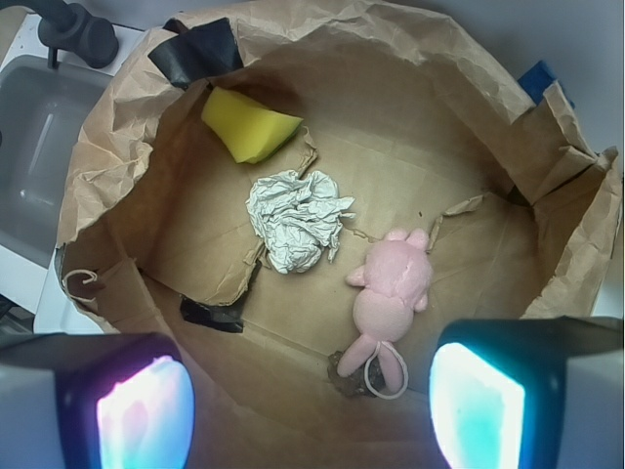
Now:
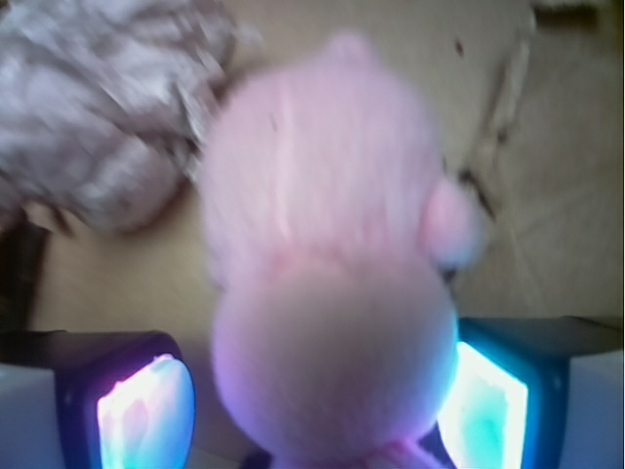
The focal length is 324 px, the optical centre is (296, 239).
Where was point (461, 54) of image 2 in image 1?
[421, 215]
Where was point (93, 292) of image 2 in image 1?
[277, 290]
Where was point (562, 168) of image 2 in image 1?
[449, 262]
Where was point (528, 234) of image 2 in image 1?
[435, 284]
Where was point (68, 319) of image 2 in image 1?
[265, 300]
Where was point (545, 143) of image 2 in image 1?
[444, 253]
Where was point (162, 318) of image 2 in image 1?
[304, 301]
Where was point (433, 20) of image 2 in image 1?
[411, 201]
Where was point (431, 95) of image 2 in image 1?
[406, 231]
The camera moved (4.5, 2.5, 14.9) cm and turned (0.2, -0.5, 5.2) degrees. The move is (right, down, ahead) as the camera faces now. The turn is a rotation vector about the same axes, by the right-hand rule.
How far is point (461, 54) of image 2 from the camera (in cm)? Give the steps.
Match in image 1: (421, 215)
Lens distortion: too large to triangulate
Depth ~ 7.9 cm
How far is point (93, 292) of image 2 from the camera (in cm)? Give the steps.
Match in image 1: (277, 290)
Lens distortion: too large to triangulate
Depth ~ 8.3 cm
